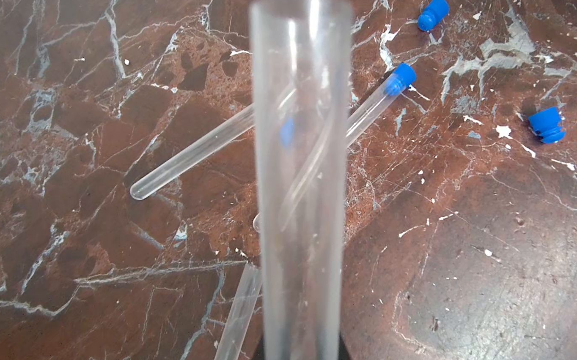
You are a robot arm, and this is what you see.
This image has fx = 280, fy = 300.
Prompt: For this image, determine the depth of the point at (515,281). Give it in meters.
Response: around 0.176 m

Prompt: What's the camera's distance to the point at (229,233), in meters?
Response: around 0.218 m

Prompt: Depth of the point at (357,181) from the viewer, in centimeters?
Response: around 20.9 cm

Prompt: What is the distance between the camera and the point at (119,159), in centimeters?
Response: around 25.2 cm

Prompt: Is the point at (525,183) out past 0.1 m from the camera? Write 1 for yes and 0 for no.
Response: 1

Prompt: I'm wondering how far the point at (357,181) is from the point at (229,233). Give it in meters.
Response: around 0.103 m

